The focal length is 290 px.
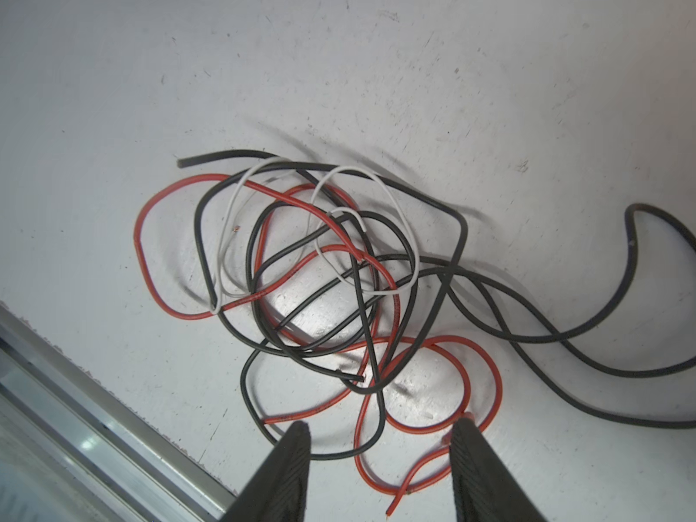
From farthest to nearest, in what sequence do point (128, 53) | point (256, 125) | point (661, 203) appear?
point (128, 53), point (256, 125), point (661, 203)

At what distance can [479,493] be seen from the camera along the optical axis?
6.6 cm

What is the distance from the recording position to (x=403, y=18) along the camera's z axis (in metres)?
0.153

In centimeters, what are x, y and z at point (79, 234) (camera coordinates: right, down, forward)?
(-18.0, -1.6, 21.2)

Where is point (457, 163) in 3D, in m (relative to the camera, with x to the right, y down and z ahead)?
(0.057, -0.047, 0.147)

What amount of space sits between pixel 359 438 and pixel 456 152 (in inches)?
6.05

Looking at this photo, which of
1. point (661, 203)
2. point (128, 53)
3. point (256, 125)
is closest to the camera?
point (661, 203)

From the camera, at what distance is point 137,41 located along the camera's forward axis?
19.6 cm

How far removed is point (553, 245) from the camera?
134 mm

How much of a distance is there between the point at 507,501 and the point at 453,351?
9.1cm

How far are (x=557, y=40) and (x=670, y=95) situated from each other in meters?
0.054

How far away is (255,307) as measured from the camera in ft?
0.549

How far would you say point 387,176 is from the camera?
0.508 feet

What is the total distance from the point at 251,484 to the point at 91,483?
224 millimetres

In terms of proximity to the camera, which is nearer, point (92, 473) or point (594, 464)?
point (594, 464)

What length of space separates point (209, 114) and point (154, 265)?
0.095 metres

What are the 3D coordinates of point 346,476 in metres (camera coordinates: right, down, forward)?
(-0.001, 0.114, 0.161)

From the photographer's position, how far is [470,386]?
0.459 ft

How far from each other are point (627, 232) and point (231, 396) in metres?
0.228

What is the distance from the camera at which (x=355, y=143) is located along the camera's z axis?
159 mm

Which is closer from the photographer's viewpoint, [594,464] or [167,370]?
[594,464]

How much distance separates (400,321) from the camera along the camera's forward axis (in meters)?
0.150

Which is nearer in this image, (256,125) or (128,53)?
(256,125)
